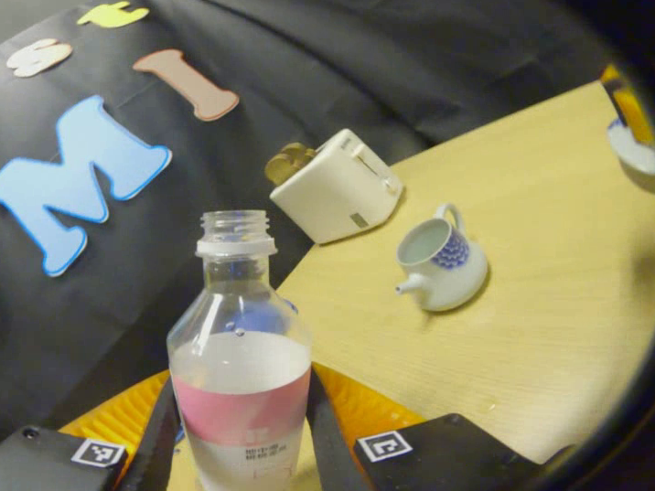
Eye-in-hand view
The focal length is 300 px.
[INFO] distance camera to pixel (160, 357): 47.8 cm
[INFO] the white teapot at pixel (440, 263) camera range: 23.9 cm
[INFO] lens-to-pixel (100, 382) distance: 39.9 cm
